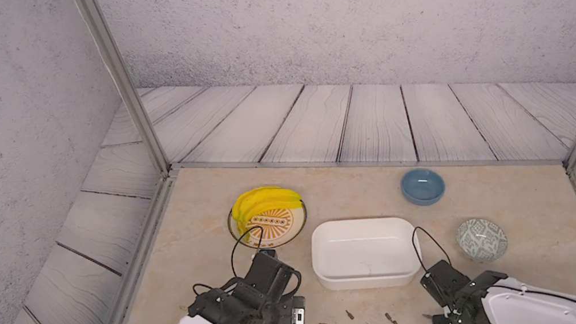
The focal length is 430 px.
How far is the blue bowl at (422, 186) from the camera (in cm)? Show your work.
Edges: (400, 186), (444, 186)
Actual size: about 11.7 cm
Size in the image = 444 - 400 = 44 px
Distance from the camera = focal length * actual size / size in the image = 430 * 11.7 / 44 = 114.3 cm
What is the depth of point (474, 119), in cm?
116.1
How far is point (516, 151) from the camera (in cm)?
124.5
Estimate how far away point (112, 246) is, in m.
1.022
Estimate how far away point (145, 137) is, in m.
1.161
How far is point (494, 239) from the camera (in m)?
1.033
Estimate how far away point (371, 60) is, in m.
1.032
